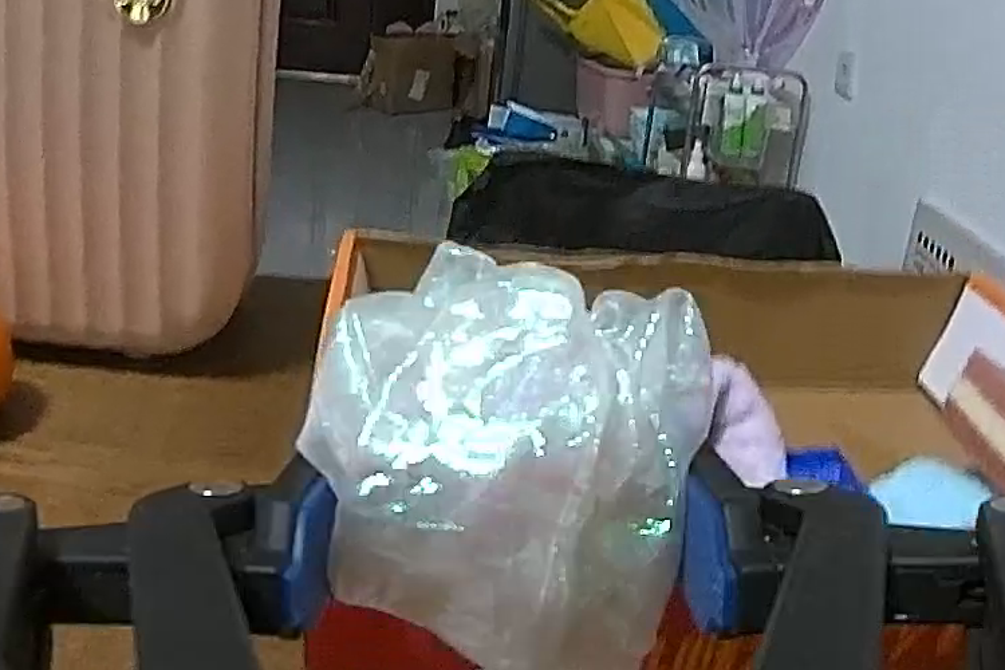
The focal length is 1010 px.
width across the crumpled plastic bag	4.8 centimeters.
